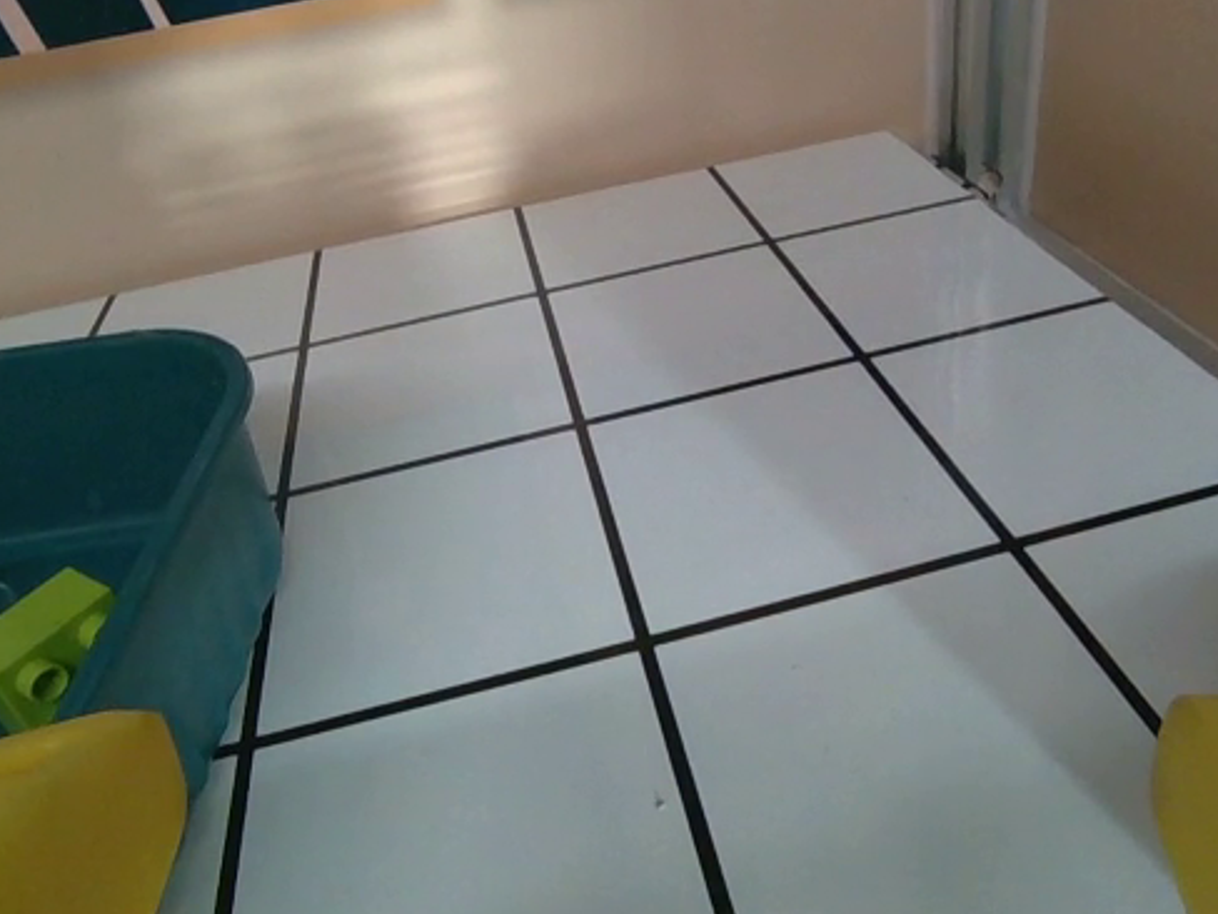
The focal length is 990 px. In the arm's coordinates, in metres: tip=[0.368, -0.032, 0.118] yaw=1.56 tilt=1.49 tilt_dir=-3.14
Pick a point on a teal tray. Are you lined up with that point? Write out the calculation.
Teal tray: at (141, 463)
Spot straight below the gripper: below the picture
Error right in the picture ≈ -0.167 m
Error up in the picture ≈ 0.181 m
Picture right, in the arm's axes = (cos(yaw), sin(yaw)) = (cos(1.56), sin(1.56)) = (0.011, 1.000)
Picture up, in the arm's axes = (-sin(yaw), cos(yaw)) = (-1.000, 0.011)
Move = error right × picture right + error up × picture up = -0.167 × (0.011, 1.000) + 0.181 × (-1.000, 0.011) = (-0.183, -0.165) m
New position = tip + move = (0.368, -0.032) + (-0.183, -0.165) = (0.185, -0.197) m
Distance to move = √((-0.183)² + (-0.165)²) = 0.246 m
Lined up (within 0.02 m)? 0.246 ≥ 0.02, so no
